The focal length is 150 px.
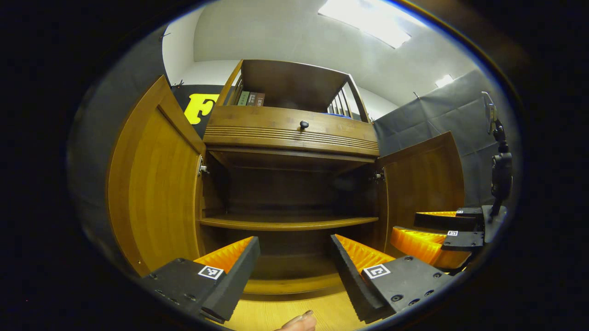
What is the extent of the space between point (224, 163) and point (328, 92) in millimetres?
754

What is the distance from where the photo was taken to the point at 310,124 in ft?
1.36

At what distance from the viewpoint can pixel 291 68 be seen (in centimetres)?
61.3

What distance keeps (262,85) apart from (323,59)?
1.28 meters

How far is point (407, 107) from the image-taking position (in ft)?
2.94

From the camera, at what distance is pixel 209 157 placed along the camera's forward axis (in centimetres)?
37.5

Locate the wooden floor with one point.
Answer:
(276, 312)

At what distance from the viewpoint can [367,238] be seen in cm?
44.6

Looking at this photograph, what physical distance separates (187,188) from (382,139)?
148.0cm

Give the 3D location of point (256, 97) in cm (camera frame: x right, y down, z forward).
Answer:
(-19.6, -42.7, 69.1)

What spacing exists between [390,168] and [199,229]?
0.58 m

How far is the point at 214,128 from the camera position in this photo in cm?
35.4

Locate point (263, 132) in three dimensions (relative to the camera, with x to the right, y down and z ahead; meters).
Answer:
(-0.078, -0.105, 0.376)

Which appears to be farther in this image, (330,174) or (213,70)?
(213,70)

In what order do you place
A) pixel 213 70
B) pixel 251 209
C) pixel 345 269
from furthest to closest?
pixel 213 70, pixel 251 209, pixel 345 269

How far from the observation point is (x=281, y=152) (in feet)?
1.24

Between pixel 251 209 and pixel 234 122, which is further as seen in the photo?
pixel 251 209

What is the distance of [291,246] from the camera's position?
2.105 ft
